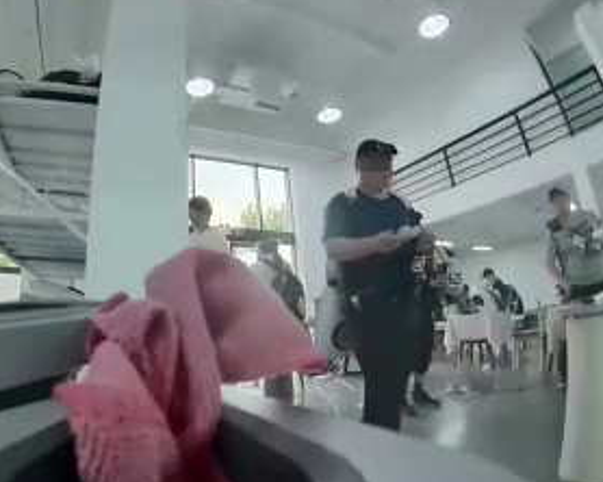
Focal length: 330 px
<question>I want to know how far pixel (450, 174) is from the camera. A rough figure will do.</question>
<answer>562 centimeters</answer>
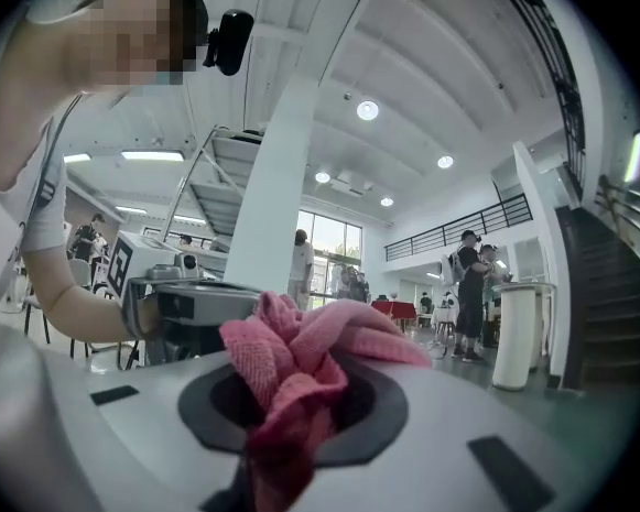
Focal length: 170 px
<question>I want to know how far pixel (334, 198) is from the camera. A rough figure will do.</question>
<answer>613 centimeters</answer>
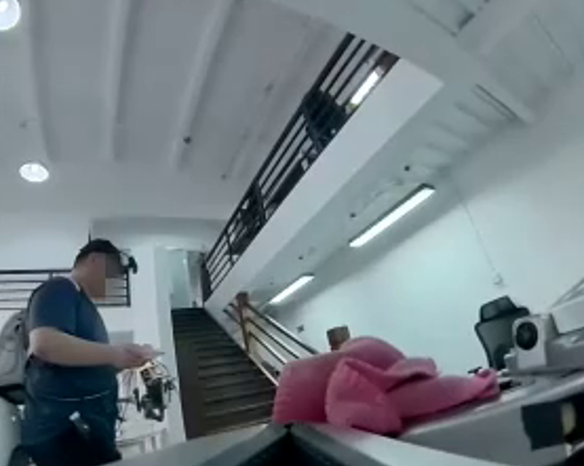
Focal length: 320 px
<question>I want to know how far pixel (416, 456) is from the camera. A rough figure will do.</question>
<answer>7 centimeters</answer>
